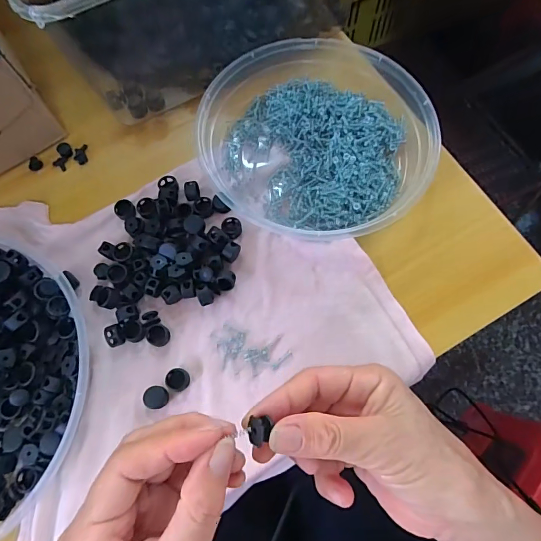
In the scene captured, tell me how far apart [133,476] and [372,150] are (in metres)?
0.305

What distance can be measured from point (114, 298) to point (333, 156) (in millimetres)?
221

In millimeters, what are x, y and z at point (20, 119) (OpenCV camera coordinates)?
(-217, -131, 336)

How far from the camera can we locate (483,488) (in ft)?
0.645

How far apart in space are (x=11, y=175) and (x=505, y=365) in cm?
92.0

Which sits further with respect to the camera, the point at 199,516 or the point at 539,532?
the point at 539,532

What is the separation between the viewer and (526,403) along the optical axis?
80.0 centimetres

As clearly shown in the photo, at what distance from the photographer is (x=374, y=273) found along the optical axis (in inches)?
12.70

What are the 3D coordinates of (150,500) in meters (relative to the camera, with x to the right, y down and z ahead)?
(-0.061, 0.117, 0.196)

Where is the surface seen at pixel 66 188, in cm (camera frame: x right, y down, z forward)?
(-19.4, -7.9, 36.9)

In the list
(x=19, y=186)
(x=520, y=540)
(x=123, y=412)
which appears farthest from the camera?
(x=19, y=186)

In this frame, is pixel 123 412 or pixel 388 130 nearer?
pixel 123 412

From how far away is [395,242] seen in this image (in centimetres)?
34.0

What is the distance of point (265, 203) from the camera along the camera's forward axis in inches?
13.61

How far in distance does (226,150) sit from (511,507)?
0.331 metres

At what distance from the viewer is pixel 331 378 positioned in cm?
21.7

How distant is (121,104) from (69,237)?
0.136 m

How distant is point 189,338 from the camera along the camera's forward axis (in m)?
0.312

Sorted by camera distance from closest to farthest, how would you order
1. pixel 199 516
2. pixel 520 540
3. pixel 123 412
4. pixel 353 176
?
pixel 199 516 < pixel 520 540 < pixel 123 412 < pixel 353 176

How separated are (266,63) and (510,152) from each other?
0.453 m

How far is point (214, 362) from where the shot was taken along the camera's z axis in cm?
30.5

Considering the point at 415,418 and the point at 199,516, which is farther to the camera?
the point at 415,418

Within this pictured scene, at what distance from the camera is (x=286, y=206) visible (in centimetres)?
34.1
